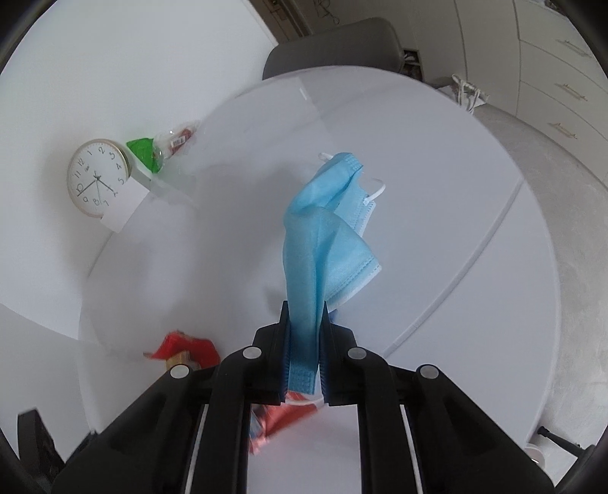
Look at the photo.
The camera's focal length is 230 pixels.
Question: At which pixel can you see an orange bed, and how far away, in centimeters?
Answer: I can't spot any orange bed.

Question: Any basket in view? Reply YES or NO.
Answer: NO

Question: Where along the depth axis is the light-blue surgical mask, counting from the camera?
Answer: About 12.4 cm.

